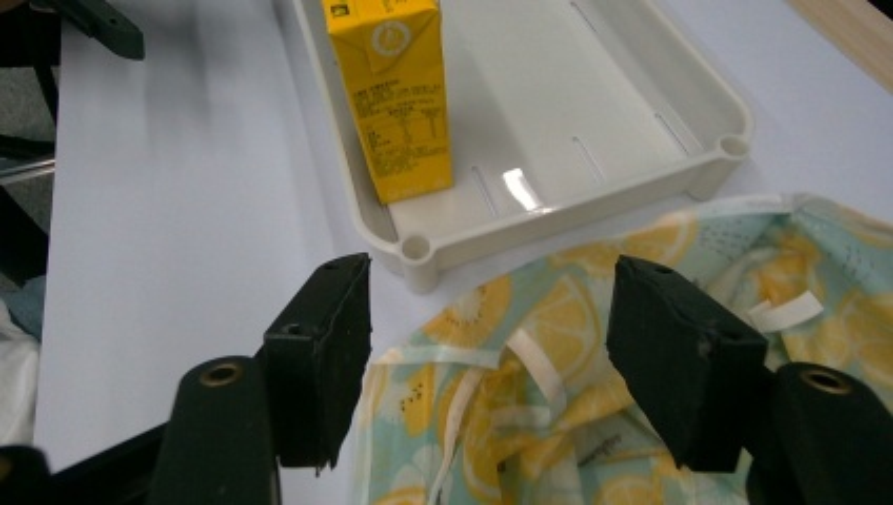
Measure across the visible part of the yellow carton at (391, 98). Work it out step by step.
Actual span ≈ 4.0 cm
Edge pixels: (349, 102), (444, 94)
Apparent span = √((444 − 349)² + (102 − 94)²) = 95 px
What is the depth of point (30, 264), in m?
0.478
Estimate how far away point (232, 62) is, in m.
0.313
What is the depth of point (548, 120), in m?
0.269
